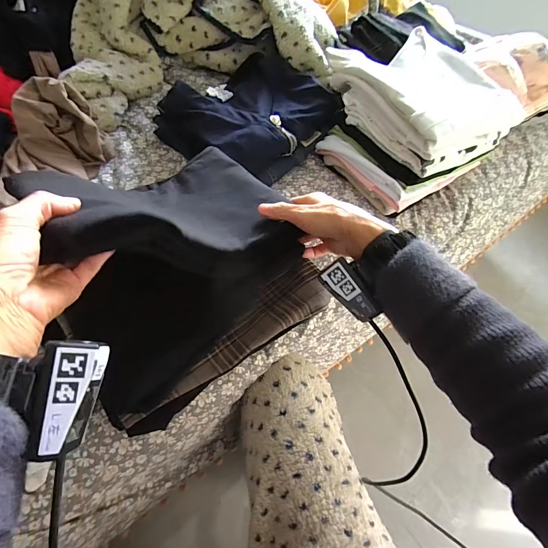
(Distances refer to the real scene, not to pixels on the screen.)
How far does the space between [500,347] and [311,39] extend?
0.66m

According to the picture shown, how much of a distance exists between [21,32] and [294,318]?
2.488 ft

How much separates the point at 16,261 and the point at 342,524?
442mm

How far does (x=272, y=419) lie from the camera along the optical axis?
0.45 metres

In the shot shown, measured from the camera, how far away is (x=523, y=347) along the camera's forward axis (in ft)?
0.81

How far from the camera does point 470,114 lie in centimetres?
55.3

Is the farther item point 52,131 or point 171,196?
point 52,131

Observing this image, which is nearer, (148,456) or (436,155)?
(148,456)

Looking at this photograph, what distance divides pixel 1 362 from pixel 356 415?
0.82 metres

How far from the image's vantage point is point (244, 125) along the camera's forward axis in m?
0.57

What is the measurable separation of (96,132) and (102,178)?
74 mm

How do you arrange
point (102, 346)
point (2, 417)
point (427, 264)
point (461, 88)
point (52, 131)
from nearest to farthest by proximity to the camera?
point (2, 417) < point (102, 346) < point (427, 264) < point (52, 131) < point (461, 88)

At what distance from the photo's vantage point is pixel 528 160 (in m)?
0.77

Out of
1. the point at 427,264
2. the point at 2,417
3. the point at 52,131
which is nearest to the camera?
the point at 2,417

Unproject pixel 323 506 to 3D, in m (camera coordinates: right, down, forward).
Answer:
(0.060, 0.285, 0.408)

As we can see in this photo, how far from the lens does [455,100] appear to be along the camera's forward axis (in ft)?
1.91

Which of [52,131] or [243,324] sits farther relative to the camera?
[52,131]

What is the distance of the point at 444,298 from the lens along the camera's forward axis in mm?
279

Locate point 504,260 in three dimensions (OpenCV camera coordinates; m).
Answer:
(0.791, -0.045, 1.144)

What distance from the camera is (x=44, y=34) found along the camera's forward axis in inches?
25.30

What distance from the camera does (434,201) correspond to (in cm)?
65.0

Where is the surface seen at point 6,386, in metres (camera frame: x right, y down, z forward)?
(-0.157, 0.066, 0.195)

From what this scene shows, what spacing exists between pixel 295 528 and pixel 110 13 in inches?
35.34
